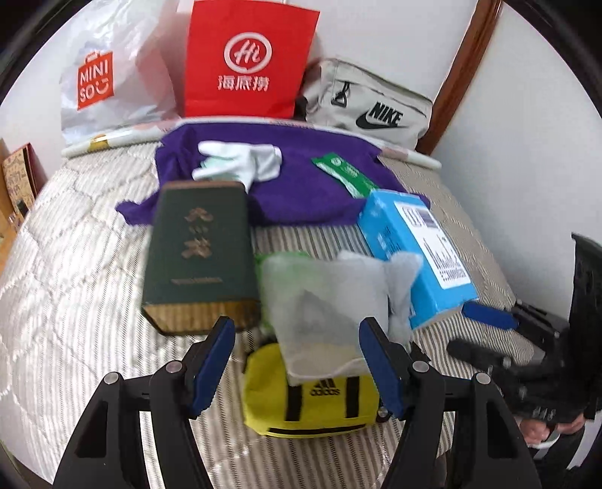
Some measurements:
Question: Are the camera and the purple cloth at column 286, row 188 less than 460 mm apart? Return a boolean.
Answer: True

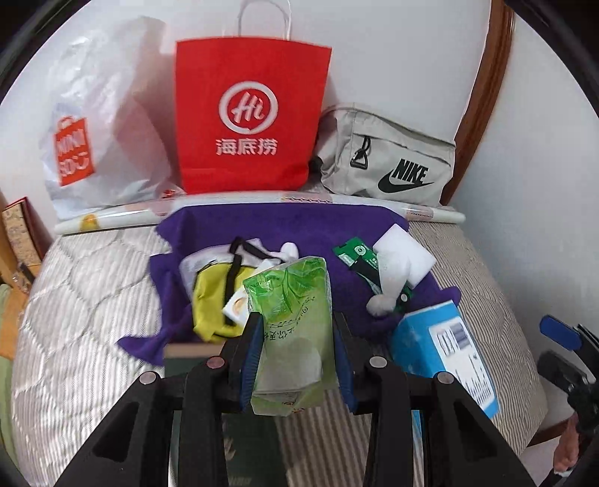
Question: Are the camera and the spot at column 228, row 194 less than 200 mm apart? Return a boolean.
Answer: False

